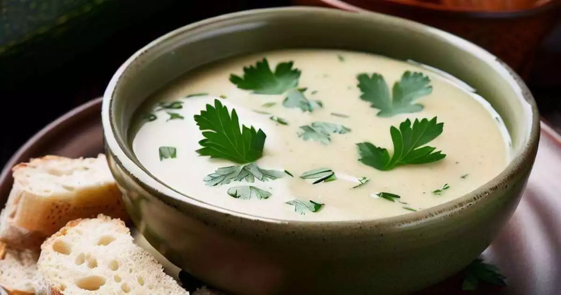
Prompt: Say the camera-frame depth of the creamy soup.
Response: 377 mm

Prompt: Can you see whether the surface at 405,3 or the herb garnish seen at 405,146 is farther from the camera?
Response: the surface at 405,3

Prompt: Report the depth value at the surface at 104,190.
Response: 387 mm

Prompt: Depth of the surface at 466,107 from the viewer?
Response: 404 mm

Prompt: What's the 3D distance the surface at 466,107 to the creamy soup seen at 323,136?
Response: 65 mm

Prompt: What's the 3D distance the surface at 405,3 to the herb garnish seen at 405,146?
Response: 135 mm

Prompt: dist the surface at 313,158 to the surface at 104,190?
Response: 83 mm

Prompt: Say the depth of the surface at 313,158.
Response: 366 mm

